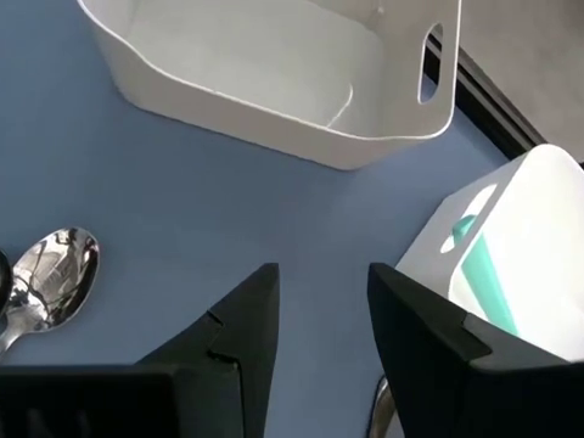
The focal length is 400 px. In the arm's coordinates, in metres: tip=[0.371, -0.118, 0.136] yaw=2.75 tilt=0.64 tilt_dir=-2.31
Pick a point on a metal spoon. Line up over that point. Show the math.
Metal spoon: at (56, 269)
Going straight down, the gripper lands at: (256, 300)
Error right in the image ≈ -0.105 m
Error up in the image ≈ 0.012 m
Image right, in the arm's axes = (cos(yaw), sin(yaw)) = (cos(2.75), sin(2.75)) = (-0.924, 0.382)
Image up, in the arm's axes = (-sin(yaw), cos(yaw)) = (-0.382, -0.924)
Move = error right × image right + error up × image up = -0.105 × (-0.924, 0.382) + 0.012 × (-0.382, -0.924) = (0.092, -0.051) m
New position = tip + move = (0.371, -0.118) + (0.092, -0.051) = (0.463, -0.169) m
Distance to move = √(0.092² + (-0.051)²) = 0.105 m
Lined up already (within 0.02 m)? 0.105 ≥ 0.02, so no
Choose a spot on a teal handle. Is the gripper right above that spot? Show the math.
Teal handle: at (477, 267)
Going straight down, the gripper lands at: (256, 300)
Error right in the image ≈ 0.131 m
Error up in the image ≈ 0.021 m
Image right, in the arm's axes = (cos(yaw), sin(yaw)) = (cos(2.75), sin(2.75)) = (-0.924, 0.382)
Image up, in the arm's axes = (-sin(yaw), cos(yaw)) = (-0.382, -0.924)
Move = error right × image right + error up × image up = 0.131 × (-0.924, 0.382) + 0.021 × (-0.382, -0.924) = (-0.129, 0.031) m
New position = tip + move = (0.371, -0.118) + (-0.129, 0.031) = (0.242, -0.087) m
Distance to move = √((-0.129)² + 0.031²) = 0.133 m
Lined up (within 0.02 m)? 0.133 ≥ 0.02, so no
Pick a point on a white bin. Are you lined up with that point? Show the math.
White bin: at (291, 73)
Going straight down, the gripper lands at: (256, 300)
Error right in the image ≈ 0.019 m
Error up in the image ≈ 0.157 m
Image right, in the arm's axes = (cos(yaw), sin(yaw)) = (cos(2.75), sin(2.75)) = (-0.924, 0.382)
Image up, in the arm's axes = (-sin(yaw), cos(yaw)) = (-0.382, -0.924)
Move = error right × image right + error up × image up = 0.019 × (-0.924, 0.382) + 0.157 × (-0.382, -0.924) = (-0.078, -0.138) m
New position = tip + move = (0.371, -0.118) + (-0.078, -0.138) = (0.293, -0.256) m
Distance to move = √((-0.078)² + (-0.138)²) = 0.159 m
Lined up (within 0.02 m)? 0.159 ≥ 0.02, so no
